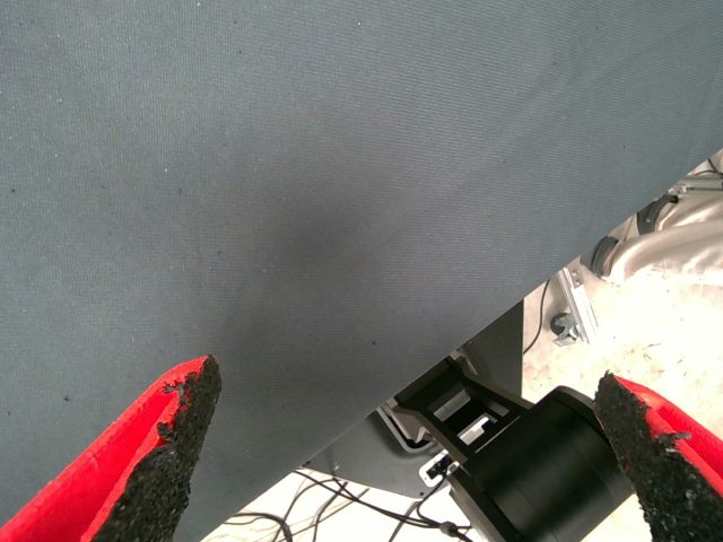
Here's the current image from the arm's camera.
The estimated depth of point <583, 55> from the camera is 18.6 cm.
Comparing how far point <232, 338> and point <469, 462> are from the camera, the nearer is point <232, 338>.
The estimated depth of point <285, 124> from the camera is 15.3 cm.
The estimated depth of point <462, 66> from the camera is 17.0 cm.
